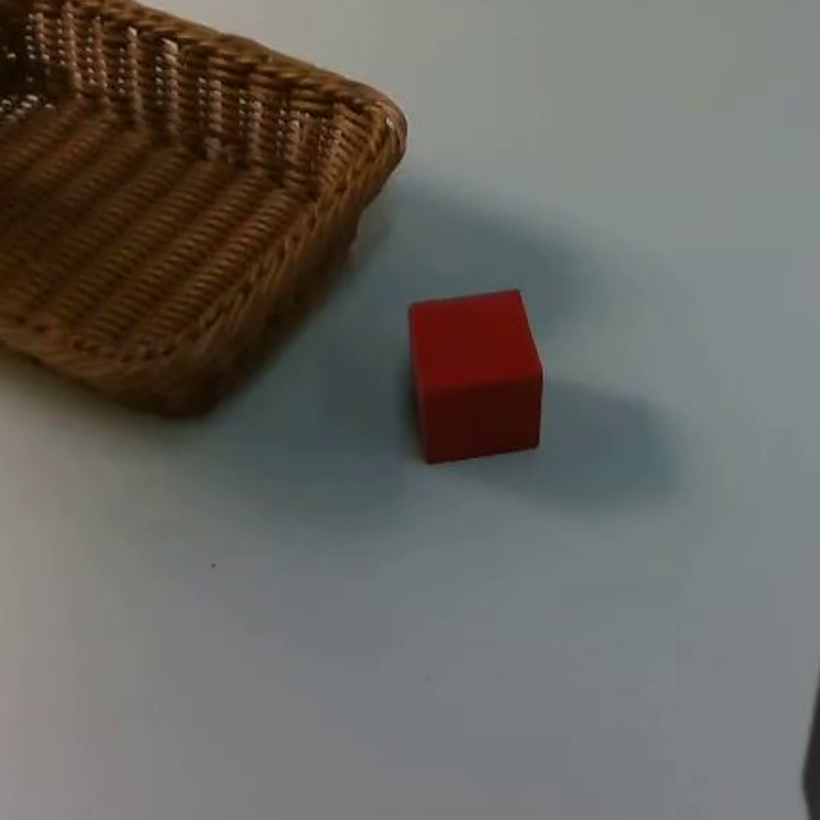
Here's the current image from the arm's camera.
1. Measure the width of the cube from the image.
approximately 5.1 cm
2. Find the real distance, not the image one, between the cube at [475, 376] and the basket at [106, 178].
approximately 27.4 cm
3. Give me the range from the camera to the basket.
approximately 61.7 cm
